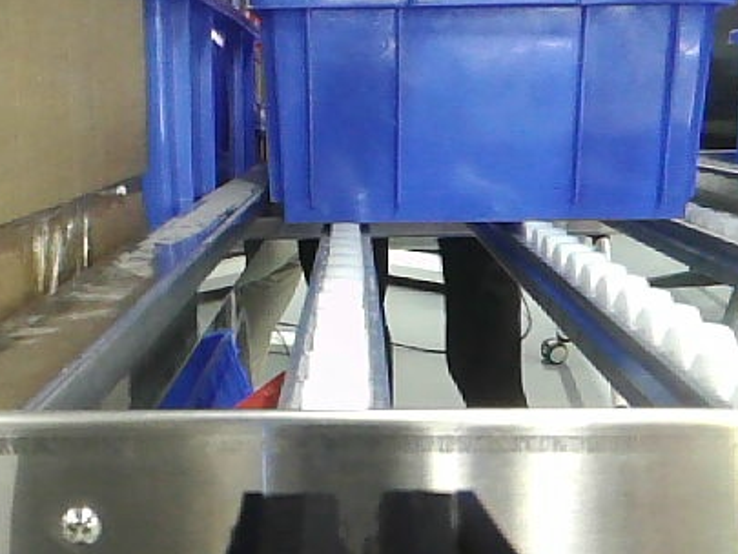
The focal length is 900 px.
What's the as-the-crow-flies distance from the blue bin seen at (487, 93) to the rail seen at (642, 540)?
0.543 m
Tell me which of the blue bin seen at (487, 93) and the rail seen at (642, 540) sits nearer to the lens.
the rail
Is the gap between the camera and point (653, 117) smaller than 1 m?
yes
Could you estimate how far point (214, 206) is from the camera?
0.704 m
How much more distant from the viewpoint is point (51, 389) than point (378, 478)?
0.055 m
